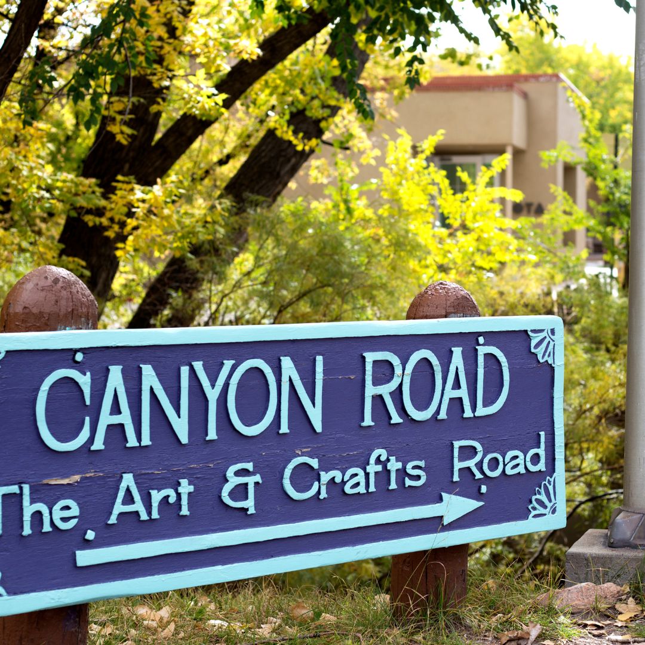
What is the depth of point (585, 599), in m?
3.729
